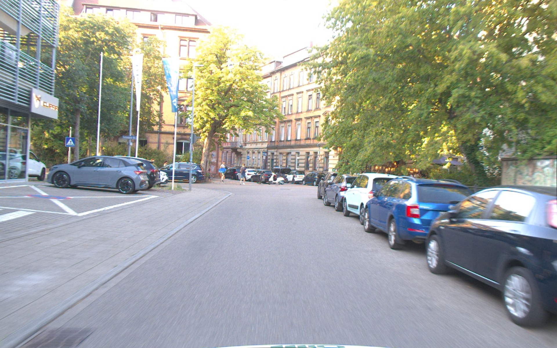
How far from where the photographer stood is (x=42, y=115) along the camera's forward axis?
854 inches

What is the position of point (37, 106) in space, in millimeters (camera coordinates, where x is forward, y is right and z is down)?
(20945, -10975, -2740)

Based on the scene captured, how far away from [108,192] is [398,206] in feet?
51.0

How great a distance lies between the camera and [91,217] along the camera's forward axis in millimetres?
12749

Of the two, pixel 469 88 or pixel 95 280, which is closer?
pixel 95 280

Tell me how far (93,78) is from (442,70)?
794 inches

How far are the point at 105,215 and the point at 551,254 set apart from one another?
1142 cm

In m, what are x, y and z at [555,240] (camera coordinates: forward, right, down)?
(4.84, 2.82, 0.68)

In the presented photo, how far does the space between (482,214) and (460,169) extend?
52.8 ft

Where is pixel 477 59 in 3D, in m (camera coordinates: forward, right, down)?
(15.31, 6.35, -3.47)

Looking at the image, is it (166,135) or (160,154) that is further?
(166,135)

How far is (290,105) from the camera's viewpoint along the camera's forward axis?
66032mm

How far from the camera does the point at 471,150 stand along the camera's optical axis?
18.0 meters

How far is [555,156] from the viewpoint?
1248 centimetres

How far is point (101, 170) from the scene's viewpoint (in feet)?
68.2

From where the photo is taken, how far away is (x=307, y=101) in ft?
201

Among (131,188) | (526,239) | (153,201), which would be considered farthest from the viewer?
(131,188)

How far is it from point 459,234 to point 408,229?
7.70 ft

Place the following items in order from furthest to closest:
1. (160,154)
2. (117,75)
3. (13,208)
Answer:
(160,154), (117,75), (13,208)

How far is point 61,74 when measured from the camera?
89.9 ft

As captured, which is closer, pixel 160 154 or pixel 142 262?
pixel 142 262

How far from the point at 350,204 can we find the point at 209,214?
4.88 meters

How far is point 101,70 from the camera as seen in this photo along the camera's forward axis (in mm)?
26330
